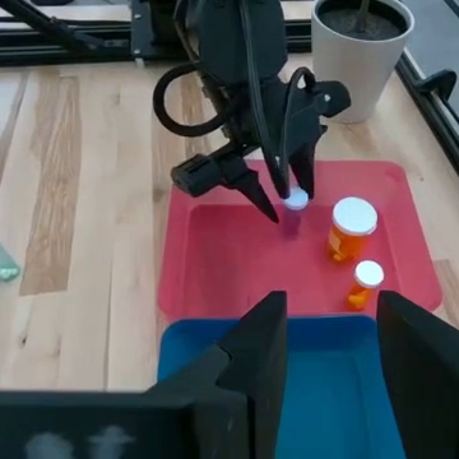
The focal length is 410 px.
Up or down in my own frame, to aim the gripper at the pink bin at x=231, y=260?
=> down
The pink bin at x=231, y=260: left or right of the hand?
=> left
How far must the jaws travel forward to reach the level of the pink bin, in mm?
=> 332 mm
